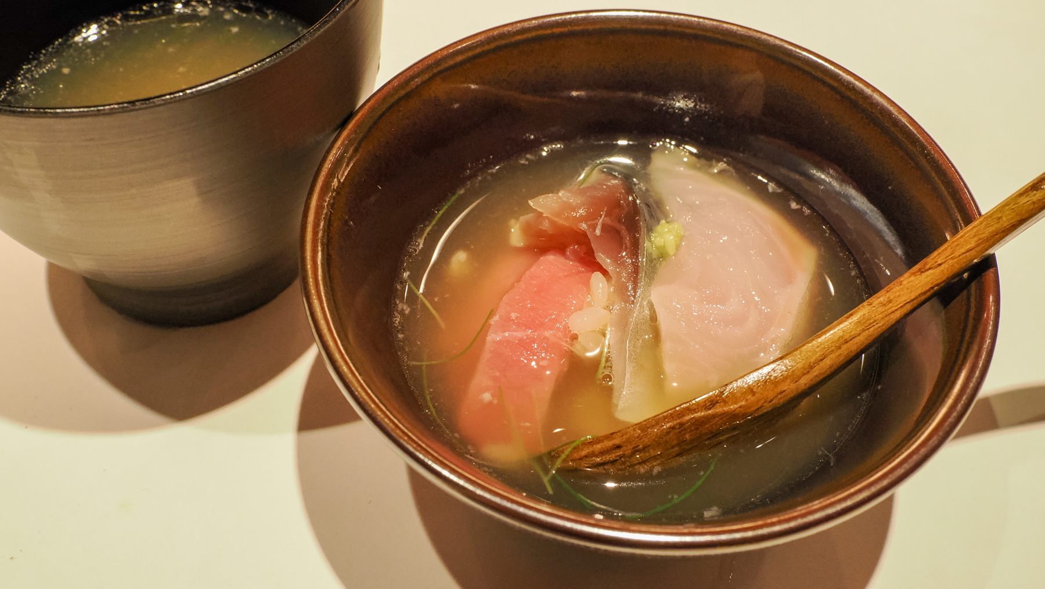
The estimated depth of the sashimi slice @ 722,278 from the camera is 22.8 centimetres.
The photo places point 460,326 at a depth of 22.6 centimetres.
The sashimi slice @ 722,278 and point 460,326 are 5.8 centimetres apart.
